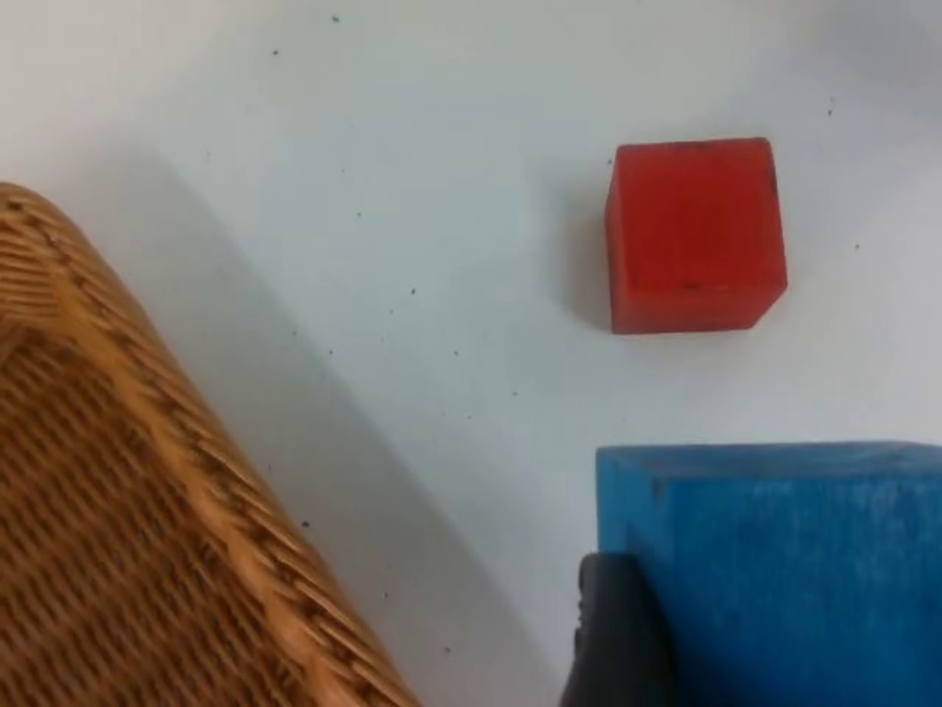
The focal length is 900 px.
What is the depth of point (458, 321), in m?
0.33
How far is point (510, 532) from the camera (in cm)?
30.8
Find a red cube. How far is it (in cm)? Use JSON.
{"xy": [692, 234], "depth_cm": 27.5}
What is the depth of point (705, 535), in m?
0.09
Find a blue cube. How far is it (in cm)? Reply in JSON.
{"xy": [786, 566], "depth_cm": 9.2}
